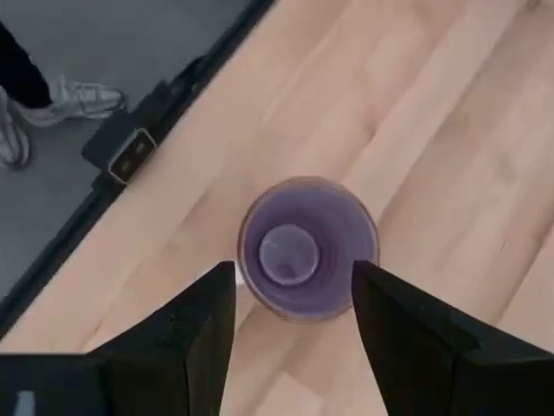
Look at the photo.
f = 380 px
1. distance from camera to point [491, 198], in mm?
350 mm
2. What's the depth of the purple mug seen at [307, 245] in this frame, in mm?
312 mm
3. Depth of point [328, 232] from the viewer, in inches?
11.2 in
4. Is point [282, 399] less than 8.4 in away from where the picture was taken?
No
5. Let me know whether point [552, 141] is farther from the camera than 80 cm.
No
